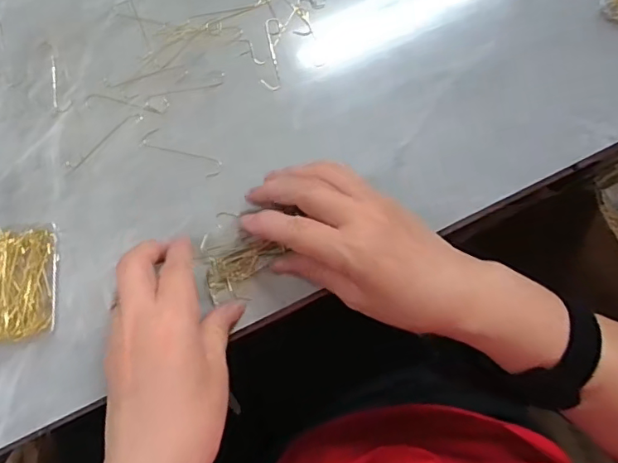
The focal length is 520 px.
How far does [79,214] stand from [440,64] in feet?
0.981

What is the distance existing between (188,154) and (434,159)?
184 millimetres

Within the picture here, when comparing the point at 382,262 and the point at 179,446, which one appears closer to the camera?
the point at 179,446

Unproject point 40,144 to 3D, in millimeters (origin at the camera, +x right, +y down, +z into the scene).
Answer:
(-200, -65, 365)

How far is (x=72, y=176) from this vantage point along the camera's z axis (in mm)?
364

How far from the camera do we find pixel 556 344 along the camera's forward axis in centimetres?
33.9

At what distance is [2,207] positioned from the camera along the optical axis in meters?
0.355

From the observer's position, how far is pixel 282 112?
387mm

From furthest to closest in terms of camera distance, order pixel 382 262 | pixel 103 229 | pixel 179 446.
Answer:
pixel 103 229 > pixel 382 262 > pixel 179 446

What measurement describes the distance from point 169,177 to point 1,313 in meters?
0.138

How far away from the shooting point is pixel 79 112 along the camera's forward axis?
0.372 meters

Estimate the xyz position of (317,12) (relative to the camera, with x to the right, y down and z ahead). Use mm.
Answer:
(6, -178, 406)

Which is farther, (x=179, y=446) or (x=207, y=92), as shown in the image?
(x=207, y=92)

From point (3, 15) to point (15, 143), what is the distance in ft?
0.373

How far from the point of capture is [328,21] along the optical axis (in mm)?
407

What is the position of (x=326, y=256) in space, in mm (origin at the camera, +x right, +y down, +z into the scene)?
(9, 13, 320)

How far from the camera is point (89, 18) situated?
1.274ft

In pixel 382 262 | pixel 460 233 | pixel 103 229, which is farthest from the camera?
pixel 460 233

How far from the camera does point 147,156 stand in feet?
1.218

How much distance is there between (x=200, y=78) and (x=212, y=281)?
0.155 meters

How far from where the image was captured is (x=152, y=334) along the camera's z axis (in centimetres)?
27.7

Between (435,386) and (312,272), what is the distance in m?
0.263
